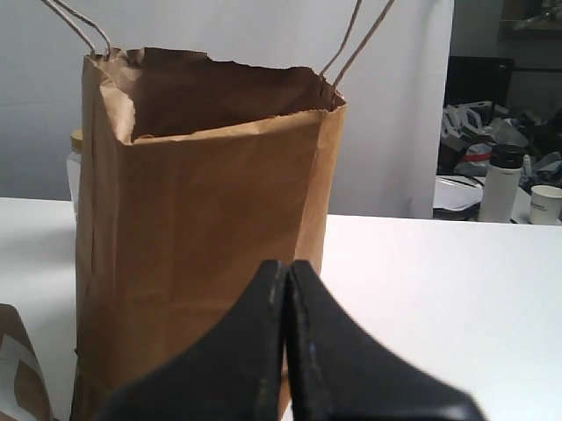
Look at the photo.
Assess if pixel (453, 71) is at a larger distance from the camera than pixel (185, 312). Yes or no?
yes
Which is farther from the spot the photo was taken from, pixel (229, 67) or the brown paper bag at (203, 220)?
pixel (229, 67)
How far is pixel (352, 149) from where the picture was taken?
around 913 mm
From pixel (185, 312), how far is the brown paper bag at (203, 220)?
around 66 mm
